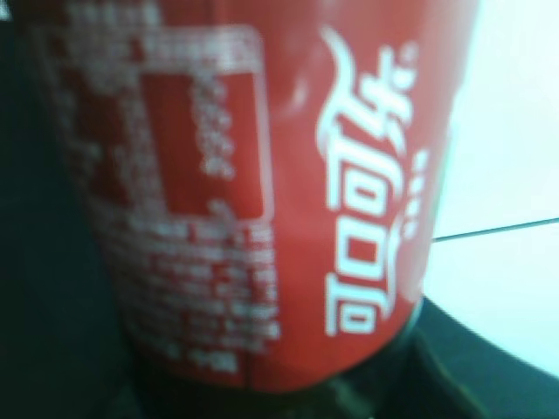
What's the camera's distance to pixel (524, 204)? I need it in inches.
13
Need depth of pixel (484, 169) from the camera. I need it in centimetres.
33
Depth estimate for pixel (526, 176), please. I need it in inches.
13
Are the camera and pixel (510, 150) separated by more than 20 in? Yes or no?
no
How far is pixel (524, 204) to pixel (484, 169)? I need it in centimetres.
5
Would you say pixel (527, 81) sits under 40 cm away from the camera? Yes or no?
yes
